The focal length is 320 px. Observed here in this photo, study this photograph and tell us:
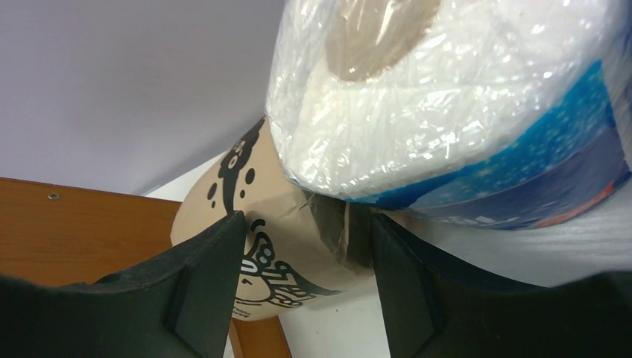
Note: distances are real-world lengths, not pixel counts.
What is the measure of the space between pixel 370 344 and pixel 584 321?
18.2 centimetres

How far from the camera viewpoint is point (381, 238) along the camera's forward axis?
0.394 ft

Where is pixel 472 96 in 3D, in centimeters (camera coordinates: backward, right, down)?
(-7.1, 3.5, -1.8)

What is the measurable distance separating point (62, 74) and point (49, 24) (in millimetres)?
56

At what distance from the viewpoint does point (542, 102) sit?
6.1cm

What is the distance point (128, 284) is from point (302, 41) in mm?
91

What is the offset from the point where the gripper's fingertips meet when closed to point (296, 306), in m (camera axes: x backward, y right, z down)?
(-0.019, -0.006, 0.048)

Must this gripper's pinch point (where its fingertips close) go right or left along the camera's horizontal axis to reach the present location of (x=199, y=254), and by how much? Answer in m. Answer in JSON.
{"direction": "left", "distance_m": 0.029}

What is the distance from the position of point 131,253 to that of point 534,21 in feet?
0.818

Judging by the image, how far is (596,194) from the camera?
0.391 ft

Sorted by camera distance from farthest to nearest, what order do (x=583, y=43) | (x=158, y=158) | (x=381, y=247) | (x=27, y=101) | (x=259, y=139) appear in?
(x=158, y=158) > (x=27, y=101) > (x=259, y=139) > (x=381, y=247) > (x=583, y=43)

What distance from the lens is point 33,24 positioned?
0.695 ft

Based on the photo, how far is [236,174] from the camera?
15.5 cm

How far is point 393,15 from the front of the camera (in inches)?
3.51

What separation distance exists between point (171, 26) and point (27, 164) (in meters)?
0.333

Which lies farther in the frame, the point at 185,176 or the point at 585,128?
the point at 185,176

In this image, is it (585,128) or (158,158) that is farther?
(158,158)

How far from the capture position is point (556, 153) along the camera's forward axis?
0.077 metres

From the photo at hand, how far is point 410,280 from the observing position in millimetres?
86

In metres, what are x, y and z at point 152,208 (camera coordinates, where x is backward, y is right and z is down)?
(-0.263, -0.132, 0.024)

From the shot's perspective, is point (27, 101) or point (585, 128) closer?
point (585, 128)

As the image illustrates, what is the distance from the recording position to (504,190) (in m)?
0.088

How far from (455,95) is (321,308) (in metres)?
0.195

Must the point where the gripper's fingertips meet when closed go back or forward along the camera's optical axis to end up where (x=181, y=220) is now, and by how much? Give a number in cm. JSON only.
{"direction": "forward", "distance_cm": 3.6}

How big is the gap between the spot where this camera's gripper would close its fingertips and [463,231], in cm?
8.5

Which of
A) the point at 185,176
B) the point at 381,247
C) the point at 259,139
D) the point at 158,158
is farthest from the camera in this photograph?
the point at 185,176

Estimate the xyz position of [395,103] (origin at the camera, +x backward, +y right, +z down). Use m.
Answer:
(-0.084, 0.021, -0.020)
